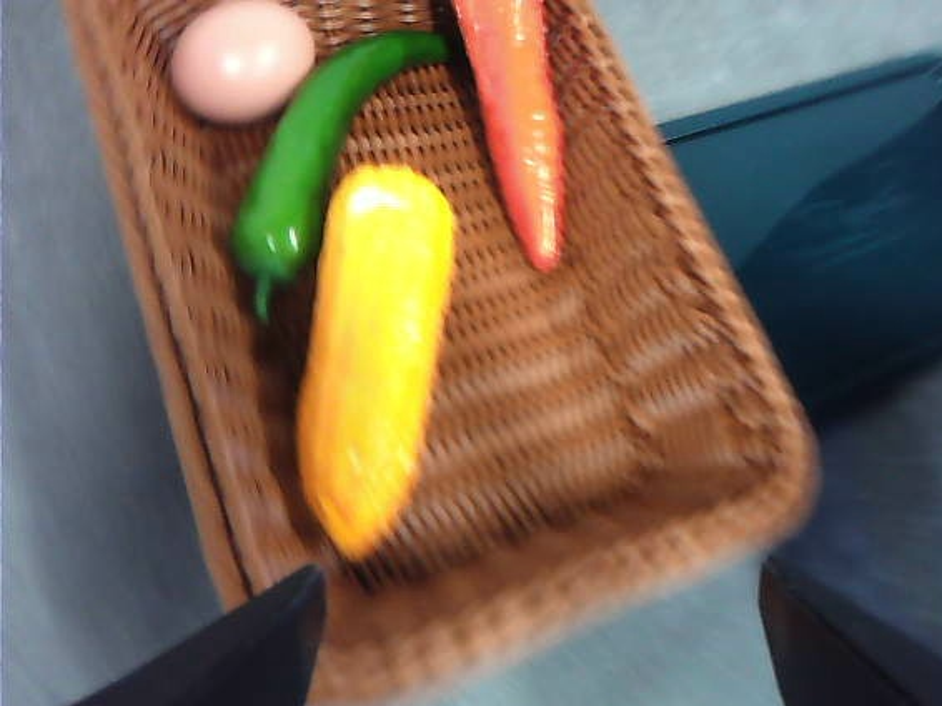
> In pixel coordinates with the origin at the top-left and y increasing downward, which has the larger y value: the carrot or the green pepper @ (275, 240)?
the green pepper
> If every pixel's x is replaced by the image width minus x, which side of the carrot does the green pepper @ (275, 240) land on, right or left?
right
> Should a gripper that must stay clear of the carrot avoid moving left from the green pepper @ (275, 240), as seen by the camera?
no
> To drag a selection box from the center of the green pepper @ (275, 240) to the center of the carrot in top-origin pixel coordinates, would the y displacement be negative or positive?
negative
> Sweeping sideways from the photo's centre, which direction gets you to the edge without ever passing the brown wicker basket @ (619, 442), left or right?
left
